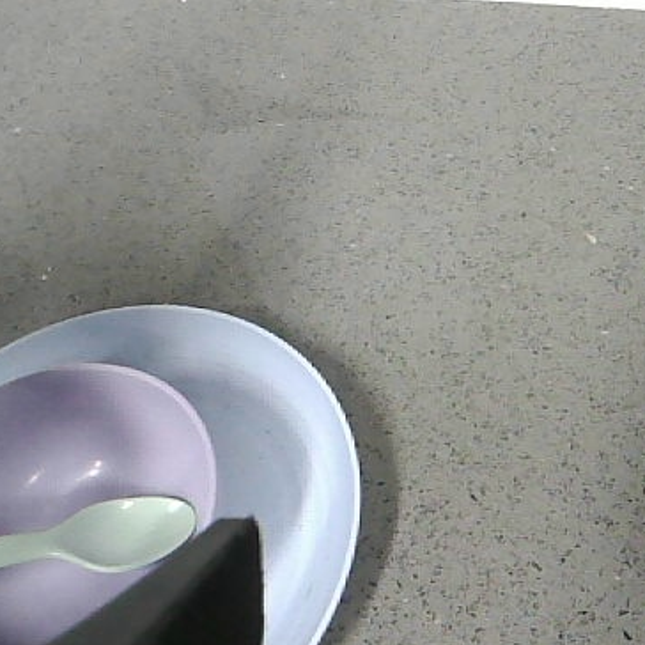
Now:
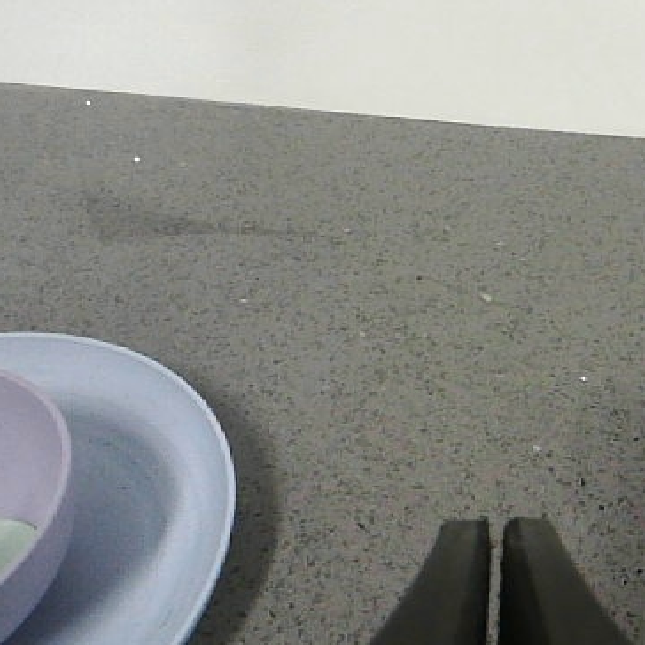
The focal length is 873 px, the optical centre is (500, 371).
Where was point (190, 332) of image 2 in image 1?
[306, 282]
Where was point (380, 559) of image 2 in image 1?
[491, 532]
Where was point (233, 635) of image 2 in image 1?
[366, 603]
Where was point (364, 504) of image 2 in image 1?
[476, 474]
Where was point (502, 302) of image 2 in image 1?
[607, 243]
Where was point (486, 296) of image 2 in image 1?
[591, 237]
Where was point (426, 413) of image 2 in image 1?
[532, 375]
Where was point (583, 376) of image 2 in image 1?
out of view
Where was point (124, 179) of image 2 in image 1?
[229, 97]
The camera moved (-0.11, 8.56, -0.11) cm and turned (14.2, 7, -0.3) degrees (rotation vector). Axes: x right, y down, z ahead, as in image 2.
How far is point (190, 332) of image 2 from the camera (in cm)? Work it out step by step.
Match in image 1: (306, 282)
Lens distortion: small
Corrected for the turn = (306, 282) rotated by (-14.2, -7, 0.3) degrees = (188, 499)
Parallax in y = 499 - 332 = 167 px
Pixels from centre = 499 - 371 = 128 px
Depth = (focal length * move down - pixels from centre * move ahead) / parallax = (873 * 8.56 - 128 * (-0.11)) / 167 = (7472.88 - (-14.08)) / 167 = 7486.96 / 167 = 44.8 cm
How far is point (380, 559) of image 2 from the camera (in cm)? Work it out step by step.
Match in image 1: (491, 532)
Lens distortion: small
Corrected for the turn = (491, 532) rotated by (-14.2, -7, 0.3) degrees = (376, 774)
Parallax in y = 774 - 559 = 215 px
Pixels from centre = 774 - 371 = 403 px
Depth = (focal length * move down - pixels from centre * move ahead) / parallax = (873 * 8.56 - 403 * (-0.11)) / 215 = (7472.88 - (-44.33)) / 215 = 7517.21 / 215 = 35.0 cm
